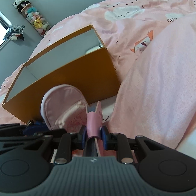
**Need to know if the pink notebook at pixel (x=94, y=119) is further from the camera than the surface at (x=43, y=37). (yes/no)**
no

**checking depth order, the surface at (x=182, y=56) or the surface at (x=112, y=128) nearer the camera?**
the surface at (x=182, y=56)

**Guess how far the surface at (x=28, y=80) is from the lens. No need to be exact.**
0.37 m

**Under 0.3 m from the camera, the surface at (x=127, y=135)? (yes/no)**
yes

